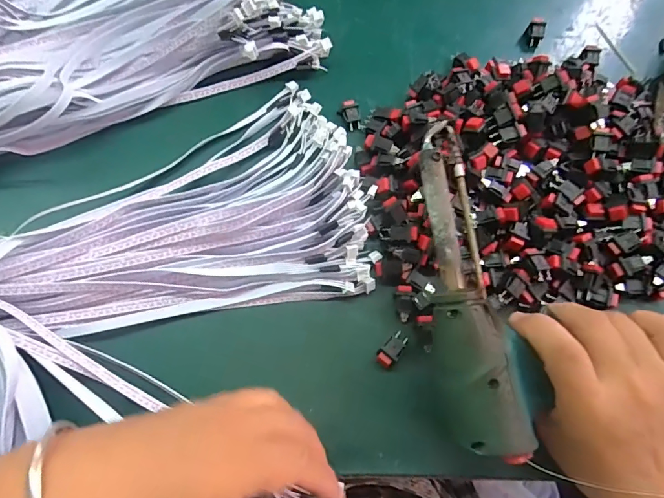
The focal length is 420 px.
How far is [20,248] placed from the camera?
273 mm

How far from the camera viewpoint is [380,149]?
32.6cm

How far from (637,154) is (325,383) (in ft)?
0.954

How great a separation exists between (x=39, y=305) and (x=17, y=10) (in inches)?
10.08

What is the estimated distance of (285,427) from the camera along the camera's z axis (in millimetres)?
219

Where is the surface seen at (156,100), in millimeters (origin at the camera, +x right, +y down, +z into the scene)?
(-151, -127, 353)

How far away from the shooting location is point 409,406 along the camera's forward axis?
0.934 feet

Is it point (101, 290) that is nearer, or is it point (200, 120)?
point (101, 290)

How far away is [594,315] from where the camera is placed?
0.804 feet

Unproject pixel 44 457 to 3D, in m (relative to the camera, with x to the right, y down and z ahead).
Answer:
(-0.126, 0.091, 0.178)

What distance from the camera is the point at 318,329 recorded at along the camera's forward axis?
29.9 cm

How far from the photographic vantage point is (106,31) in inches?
13.88

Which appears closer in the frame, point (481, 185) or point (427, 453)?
point (427, 453)

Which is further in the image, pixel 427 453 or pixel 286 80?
pixel 286 80

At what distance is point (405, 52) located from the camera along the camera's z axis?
0.389 metres

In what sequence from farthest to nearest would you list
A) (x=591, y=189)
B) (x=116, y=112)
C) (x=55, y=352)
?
1. (x=116, y=112)
2. (x=591, y=189)
3. (x=55, y=352)

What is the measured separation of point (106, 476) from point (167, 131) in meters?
0.271

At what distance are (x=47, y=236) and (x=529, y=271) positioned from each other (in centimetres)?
33.4

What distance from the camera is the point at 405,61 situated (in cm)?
38.5

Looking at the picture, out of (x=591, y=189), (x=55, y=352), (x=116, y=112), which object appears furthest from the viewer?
(x=116, y=112)

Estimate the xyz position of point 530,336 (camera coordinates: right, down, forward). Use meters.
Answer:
(0.108, 0.048, 0.235)

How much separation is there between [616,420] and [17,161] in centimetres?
45.5

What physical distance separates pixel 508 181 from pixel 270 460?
0.248 m
